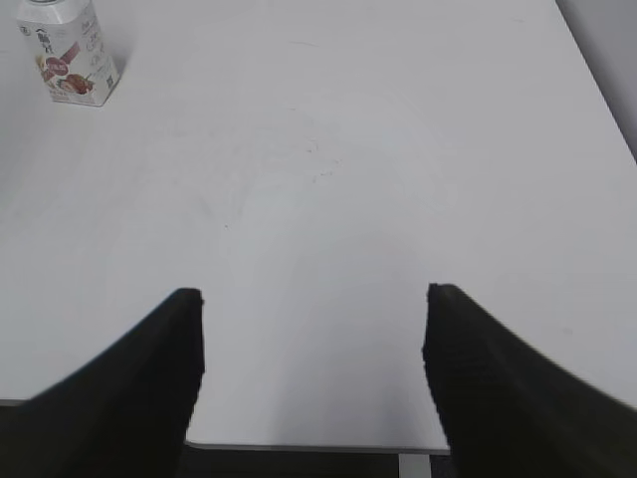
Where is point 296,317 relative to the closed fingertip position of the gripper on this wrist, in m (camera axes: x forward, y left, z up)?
(0.250, 0.018, -0.048)

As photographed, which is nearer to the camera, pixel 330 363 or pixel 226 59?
pixel 330 363

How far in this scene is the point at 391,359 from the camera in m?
0.353

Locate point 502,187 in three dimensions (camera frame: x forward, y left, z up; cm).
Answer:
(45.5, -16.8, 3.1)

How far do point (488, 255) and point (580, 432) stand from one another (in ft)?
1.187

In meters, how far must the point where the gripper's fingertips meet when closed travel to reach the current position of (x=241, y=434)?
0.235

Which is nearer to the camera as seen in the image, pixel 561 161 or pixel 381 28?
pixel 561 161

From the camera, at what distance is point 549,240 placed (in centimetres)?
42.1

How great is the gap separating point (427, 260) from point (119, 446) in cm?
35.3

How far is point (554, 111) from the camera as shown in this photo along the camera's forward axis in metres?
0.522

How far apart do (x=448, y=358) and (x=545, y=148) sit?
1.451ft

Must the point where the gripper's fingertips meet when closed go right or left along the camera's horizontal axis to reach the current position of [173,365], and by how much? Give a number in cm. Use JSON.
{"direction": "left", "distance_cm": 2.8}

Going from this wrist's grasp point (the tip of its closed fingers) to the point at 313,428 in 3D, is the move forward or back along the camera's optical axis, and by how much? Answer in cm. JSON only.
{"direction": "forward", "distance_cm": 20.3}

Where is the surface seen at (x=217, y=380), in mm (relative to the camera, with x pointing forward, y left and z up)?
(341, 72, -111)

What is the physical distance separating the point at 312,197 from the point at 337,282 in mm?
90

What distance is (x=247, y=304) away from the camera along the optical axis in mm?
376

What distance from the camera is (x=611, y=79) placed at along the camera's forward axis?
55.5 centimetres

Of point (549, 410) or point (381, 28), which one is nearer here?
point (549, 410)

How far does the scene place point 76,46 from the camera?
43.8 cm

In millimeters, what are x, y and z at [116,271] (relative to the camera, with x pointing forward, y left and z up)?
(389, 162, -40)

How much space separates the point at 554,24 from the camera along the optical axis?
2.032 feet

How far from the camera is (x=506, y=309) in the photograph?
380 millimetres

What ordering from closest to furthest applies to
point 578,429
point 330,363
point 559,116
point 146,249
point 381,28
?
point 578,429 → point 330,363 → point 146,249 → point 559,116 → point 381,28

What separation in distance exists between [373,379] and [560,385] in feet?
0.922

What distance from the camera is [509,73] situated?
558 millimetres

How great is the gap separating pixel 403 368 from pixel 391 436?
47 mm

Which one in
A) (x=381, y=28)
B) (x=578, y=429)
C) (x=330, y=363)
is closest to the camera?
(x=578, y=429)
